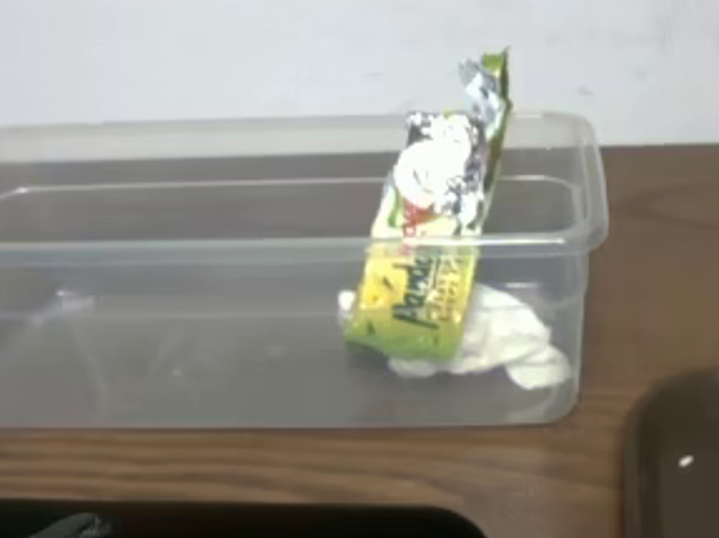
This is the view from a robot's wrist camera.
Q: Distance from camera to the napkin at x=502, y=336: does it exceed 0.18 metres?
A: Yes.
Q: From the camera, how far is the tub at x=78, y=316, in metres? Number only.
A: 0.349
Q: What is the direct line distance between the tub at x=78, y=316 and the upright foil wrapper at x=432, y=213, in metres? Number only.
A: 0.154
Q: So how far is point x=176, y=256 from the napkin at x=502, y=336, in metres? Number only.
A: 0.126
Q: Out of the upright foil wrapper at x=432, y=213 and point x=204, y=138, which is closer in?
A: upright foil wrapper at x=432, y=213
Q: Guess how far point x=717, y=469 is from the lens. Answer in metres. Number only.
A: 0.305
